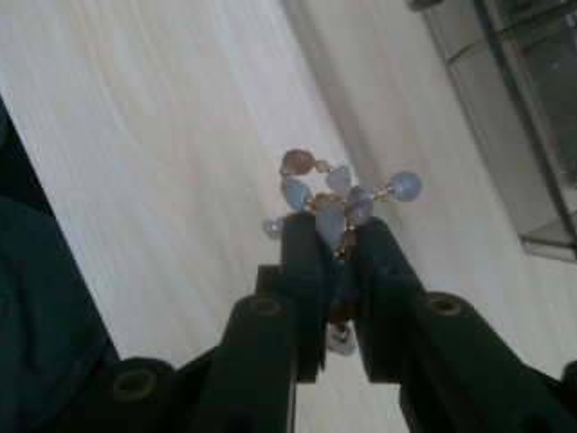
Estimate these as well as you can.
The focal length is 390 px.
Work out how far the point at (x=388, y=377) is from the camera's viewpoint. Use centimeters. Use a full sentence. The point at (x=388, y=377) has a depth from the camera of 8.0 centimeters.
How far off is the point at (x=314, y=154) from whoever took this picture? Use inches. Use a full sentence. The estimated depth of the point at (x=314, y=154) from the camera is 8.1 inches.
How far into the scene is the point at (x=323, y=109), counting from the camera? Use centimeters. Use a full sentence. The point at (x=323, y=109) sits 20.7 centimeters from the camera.
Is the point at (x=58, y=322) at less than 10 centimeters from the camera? no
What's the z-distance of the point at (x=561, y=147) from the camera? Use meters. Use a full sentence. Relative to the camera, the point at (x=561, y=147) sits at a depth of 0.221 meters.
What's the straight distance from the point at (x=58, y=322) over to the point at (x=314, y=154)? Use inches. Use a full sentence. Between the point at (x=58, y=322) and the point at (x=314, y=154), the distance is 8.5 inches.
